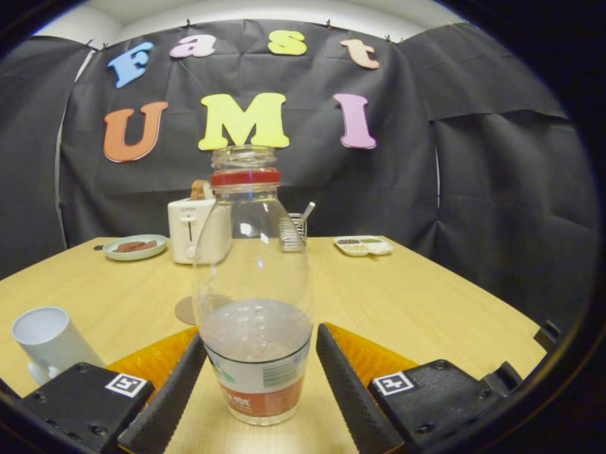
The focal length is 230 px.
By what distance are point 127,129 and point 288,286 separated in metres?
1.079

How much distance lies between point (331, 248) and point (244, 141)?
21.66 inches

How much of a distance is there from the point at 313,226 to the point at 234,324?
793 mm

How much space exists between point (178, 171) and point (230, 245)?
32.79 inches

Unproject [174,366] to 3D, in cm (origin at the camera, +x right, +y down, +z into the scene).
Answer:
(-6.0, 8.0, 8.2)

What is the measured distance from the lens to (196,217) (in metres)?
0.453

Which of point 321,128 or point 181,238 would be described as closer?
point 181,238

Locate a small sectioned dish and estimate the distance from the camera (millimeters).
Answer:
(363, 246), 617 millimeters

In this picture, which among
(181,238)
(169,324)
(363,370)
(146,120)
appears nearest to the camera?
(363,370)

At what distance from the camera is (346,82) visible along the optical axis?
0.828 m

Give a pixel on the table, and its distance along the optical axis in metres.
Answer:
(424,309), 0.328 metres

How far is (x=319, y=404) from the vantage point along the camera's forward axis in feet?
0.521

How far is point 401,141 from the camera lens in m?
0.891

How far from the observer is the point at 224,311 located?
0.094 metres

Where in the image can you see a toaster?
(197, 229)

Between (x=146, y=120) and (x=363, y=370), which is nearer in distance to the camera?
(x=363, y=370)

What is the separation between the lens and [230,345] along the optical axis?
93 millimetres

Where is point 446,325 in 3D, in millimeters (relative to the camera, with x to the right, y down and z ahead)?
(234, 165, 278)

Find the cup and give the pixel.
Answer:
[48,341]

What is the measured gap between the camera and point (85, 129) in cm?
64.7

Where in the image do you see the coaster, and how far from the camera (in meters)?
[186, 310], 0.296 meters

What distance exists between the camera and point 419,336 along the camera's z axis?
0.863 ft

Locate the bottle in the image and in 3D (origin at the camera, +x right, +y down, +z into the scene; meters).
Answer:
(252,287), at (-0.021, 0.030, 0.096)
